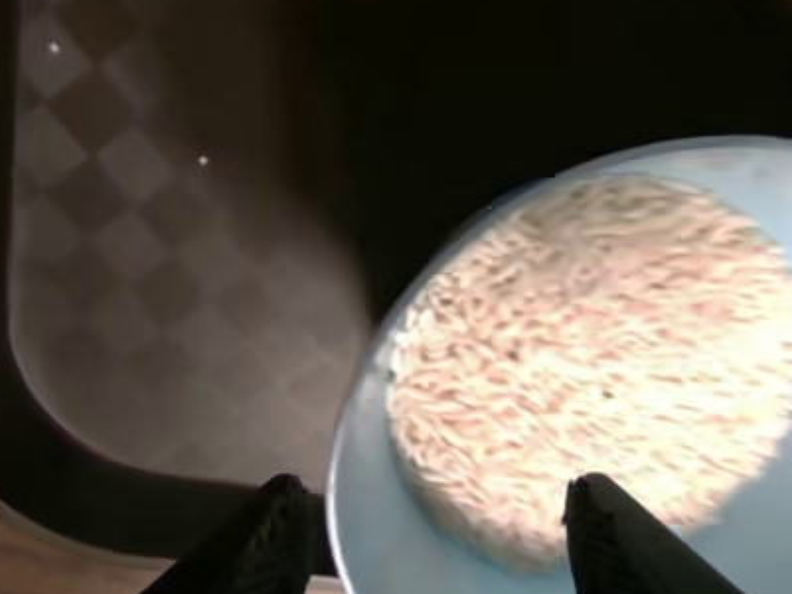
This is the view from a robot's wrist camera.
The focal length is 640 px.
<question>What depth would a depth sensor at the camera report for the rice?</question>
<answer>About 130 mm.</answer>
<question>Sideways and up-down adjustment to point the claw at the rice?</question>
<answer>The move is 35 mm right and 5 mm up.</answer>
